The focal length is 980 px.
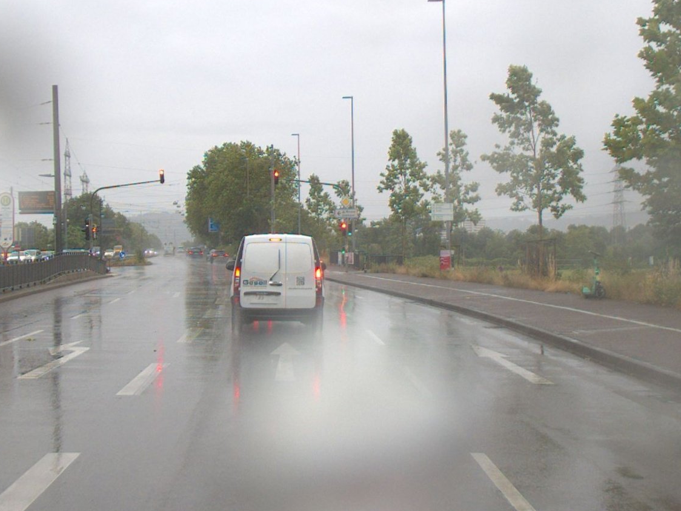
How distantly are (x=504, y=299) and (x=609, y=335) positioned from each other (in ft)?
35.0

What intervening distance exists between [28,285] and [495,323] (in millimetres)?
20115

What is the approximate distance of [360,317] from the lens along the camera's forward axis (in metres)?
66.9

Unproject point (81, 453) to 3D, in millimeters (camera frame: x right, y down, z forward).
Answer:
(-1908, 1394, 7138)

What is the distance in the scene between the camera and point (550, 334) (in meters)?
17.3

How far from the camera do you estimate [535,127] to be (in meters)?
36.1

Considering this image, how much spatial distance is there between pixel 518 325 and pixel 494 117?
55.9 feet

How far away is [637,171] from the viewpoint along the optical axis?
24.4m

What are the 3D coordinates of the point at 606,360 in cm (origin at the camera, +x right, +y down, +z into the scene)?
(380, 144, 1423)

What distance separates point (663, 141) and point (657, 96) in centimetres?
95

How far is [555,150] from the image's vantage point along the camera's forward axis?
119ft

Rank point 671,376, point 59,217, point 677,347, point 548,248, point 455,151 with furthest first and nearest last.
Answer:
point 455,151 → point 59,217 → point 548,248 → point 677,347 → point 671,376

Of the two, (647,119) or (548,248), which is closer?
(647,119)

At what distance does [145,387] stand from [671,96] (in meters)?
15.3

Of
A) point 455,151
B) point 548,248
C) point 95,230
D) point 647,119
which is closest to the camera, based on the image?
point 647,119

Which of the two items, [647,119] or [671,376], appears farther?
[647,119]

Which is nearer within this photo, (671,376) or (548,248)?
(671,376)

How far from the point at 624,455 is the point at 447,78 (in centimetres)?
3852

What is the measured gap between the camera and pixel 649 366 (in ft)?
41.8

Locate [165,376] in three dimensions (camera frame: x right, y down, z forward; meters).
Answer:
(-2.05, 1.34, 11.33)

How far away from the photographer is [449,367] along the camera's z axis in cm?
4452

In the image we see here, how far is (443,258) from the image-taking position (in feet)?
147

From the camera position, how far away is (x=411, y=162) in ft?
200
